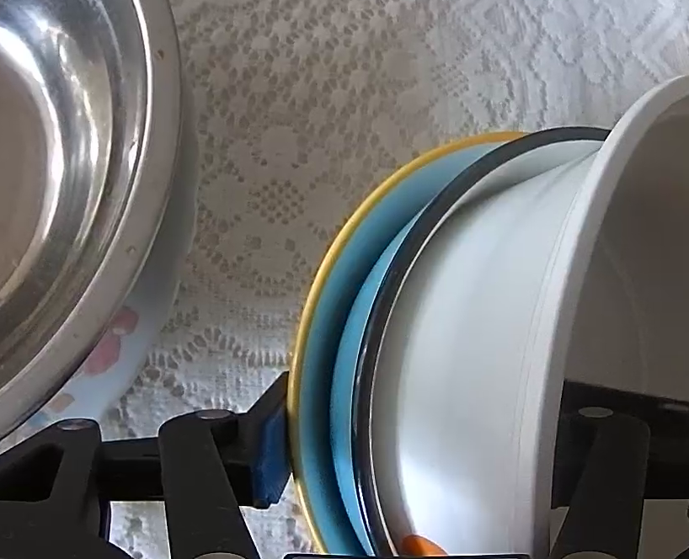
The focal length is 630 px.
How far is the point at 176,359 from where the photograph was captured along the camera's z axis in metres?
0.189

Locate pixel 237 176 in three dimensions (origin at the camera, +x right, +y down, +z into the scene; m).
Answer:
(-0.036, -0.034, 0.207)

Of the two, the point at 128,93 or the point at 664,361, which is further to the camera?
the point at 664,361

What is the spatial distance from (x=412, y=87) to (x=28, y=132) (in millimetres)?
144

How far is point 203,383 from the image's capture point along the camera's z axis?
19.1cm

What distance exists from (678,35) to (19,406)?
14.28 inches

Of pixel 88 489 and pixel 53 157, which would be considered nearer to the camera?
pixel 88 489

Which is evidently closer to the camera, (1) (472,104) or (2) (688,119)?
(2) (688,119)

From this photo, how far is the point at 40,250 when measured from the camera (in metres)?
0.172

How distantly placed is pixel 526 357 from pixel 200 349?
13.2 centimetres

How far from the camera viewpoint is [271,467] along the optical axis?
0.352 ft

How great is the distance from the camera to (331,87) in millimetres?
226

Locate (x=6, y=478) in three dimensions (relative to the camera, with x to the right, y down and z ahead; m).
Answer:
(-0.049, 0.029, 0.079)

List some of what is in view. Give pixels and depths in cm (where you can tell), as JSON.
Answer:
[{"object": "dark-rimmed dish", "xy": [402, 342]}, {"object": "yellow-rimmed plate", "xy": [317, 316]}, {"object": "blue plate", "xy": [347, 351]}, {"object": "patterned plate", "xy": [123, 351], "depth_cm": 14.8}, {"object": "white bowl", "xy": [680, 284], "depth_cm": 16.7}]

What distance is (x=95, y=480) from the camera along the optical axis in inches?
3.24

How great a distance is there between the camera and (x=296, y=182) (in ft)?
0.701

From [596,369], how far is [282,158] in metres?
0.124

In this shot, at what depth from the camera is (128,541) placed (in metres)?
0.170
